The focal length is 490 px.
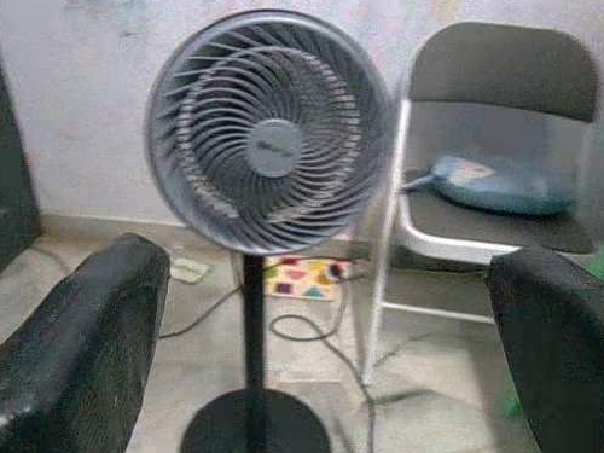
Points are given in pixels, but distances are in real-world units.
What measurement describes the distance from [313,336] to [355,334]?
0.350 ft

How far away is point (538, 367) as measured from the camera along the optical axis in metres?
0.085

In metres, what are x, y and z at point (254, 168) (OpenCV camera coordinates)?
(-0.051, -0.062, 0.525)

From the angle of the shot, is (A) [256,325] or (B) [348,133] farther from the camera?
(A) [256,325]

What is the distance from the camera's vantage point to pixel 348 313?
128.6 centimetres

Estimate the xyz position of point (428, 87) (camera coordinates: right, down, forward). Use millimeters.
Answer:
(276, -303, 1082)

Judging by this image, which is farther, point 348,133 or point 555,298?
point 348,133

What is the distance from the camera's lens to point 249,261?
2.381ft

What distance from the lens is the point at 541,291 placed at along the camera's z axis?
8.2 cm

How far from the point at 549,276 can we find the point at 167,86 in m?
0.464

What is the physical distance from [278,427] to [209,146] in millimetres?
660

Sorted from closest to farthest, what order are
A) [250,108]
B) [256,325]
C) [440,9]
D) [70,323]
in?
[70,323] → [250,108] → [256,325] → [440,9]

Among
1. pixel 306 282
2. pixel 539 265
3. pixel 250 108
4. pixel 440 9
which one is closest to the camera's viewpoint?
pixel 539 265

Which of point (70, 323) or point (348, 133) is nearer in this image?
point (70, 323)

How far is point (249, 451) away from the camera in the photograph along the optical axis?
906mm

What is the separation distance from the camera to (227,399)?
1011 millimetres

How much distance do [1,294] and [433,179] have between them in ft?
3.600

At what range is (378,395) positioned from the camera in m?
1.065

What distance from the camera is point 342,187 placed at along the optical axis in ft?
1.808

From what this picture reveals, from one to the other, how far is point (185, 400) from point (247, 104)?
0.736 meters

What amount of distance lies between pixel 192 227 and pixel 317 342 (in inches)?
28.40

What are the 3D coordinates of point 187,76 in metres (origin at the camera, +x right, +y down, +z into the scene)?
(-0.113, -0.148, 0.486)

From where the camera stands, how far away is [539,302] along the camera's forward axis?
0.083 m
